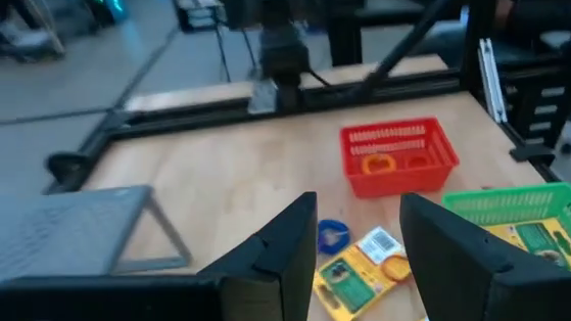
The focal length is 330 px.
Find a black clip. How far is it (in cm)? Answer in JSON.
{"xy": [534, 153], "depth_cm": 48.9}
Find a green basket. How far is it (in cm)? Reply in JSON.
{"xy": [488, 208], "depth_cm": 39.4}
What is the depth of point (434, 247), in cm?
8.1
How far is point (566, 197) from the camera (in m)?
0.38
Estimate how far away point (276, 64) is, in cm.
59.5
